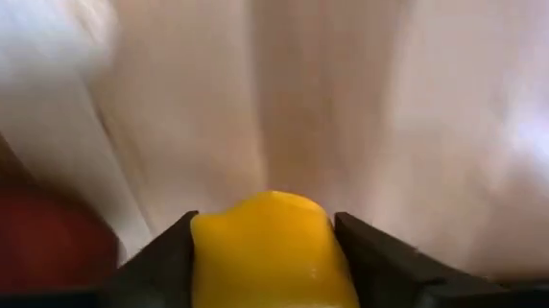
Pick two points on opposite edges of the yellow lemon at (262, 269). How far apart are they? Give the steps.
Actual size ≈ 4.3 cm
Endpoints: (193, 270), (347, 268)
Size in the image = √((347 − 193)² + (270 − 268)²) = 154 px
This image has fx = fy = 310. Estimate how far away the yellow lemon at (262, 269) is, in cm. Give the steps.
Depth = focal length × actual size / size in the image = 310 × 4.3 / 154 = 8.7 cm
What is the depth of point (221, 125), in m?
0.114
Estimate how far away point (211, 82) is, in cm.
10.4
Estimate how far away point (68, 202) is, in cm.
13.0
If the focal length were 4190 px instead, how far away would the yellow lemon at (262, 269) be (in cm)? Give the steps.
Depth = focal length × actual size / size in the image = 4190 × 4.3 / 154 = 117.0 cm
